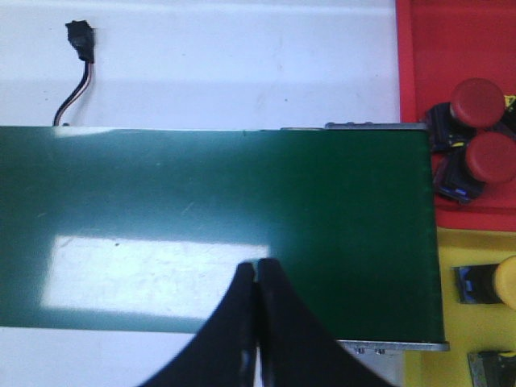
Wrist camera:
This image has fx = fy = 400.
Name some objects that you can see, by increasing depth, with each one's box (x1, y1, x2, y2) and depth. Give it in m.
- yellow push button: [493, 256, 516, 310], 0.263 m
- red push button: [465, 132, 516, 184], 0.278 m
- dark green board: [0, 127, 444, 343], 0.285 m
- red push button: [451, 78, 505, 128], 0.288 m
- yellow bin: [405, 228, 516, 387], 0.324 m
- black cable connector: [65, 20, 94, 64], 0.382 m

